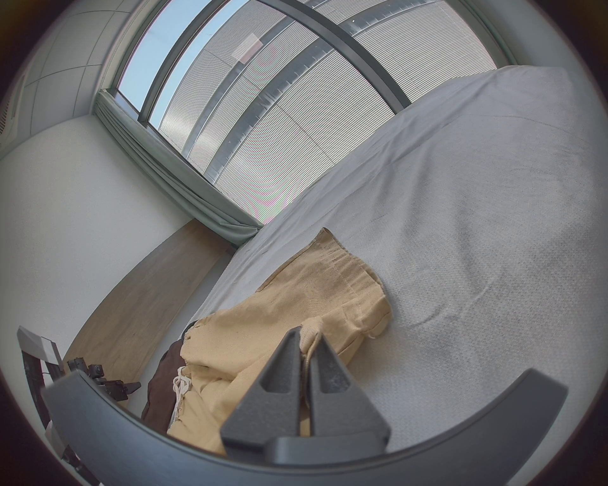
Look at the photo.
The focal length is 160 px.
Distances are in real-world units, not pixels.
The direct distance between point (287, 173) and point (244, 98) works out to 60.6 centimeters.
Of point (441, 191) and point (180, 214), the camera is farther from point (180, 214).
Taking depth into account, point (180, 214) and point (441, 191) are 156.3 centimeters apart.
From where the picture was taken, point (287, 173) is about 108.1 centimeters away.
